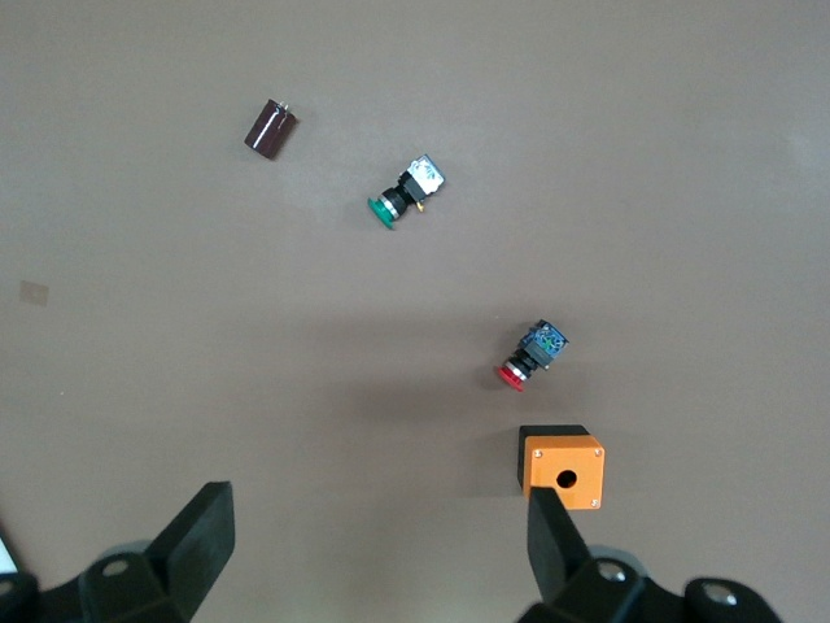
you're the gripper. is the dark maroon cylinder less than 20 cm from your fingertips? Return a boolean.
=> false
